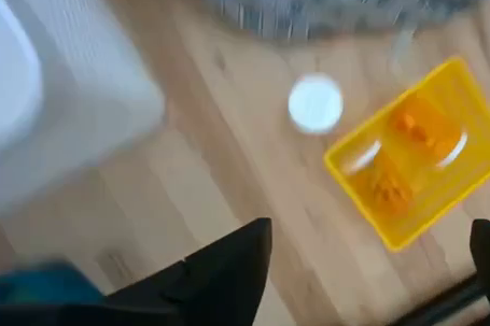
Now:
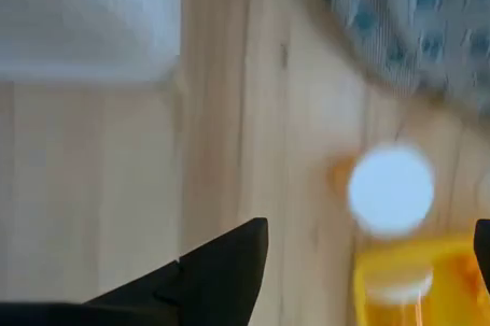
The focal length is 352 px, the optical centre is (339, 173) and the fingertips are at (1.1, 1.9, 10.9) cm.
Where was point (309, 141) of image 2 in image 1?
[267, 103]
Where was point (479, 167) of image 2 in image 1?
[385, 57]
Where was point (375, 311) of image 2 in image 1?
[352, 179]
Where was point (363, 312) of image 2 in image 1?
[345, 183]
